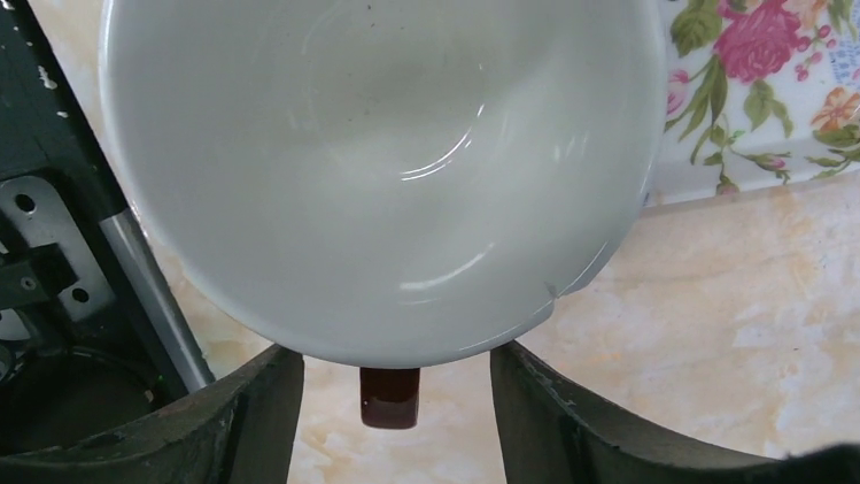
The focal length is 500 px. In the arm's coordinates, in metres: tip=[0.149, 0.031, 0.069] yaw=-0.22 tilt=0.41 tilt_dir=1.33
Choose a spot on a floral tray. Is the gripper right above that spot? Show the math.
Floral tray: pixel (782, 63)
Going straight down, the gripper lands at: (395, 347)
Gap right in the image ≈ 0.130 m
Gap up in the image ≈ 0.076 m
Image right, in the arm's axes = (cos(yaw), sin(yaw)) = (cos(-0.22), sin(-0.22)) = (0.976, -0.218)
Image up, in the arm's axes = (-sin(yaw), cos(yaw)) = (0.218, 0.976)
Move = gap right × image right + gap up × image up = 0.130 × (0.976, -0.218) + 0.076 × (0.218, 0.976) = (0.143, 0.046) m
Goal = tip + move = (0.149, 0.031) + (0.143, 0.046) = (0.292, 0.077) m
Length of the move = √(0.143² + 0.046²) = 0.150 m
Lined up (within 0.02 m)? 0.150 ≥ 0.02, so no
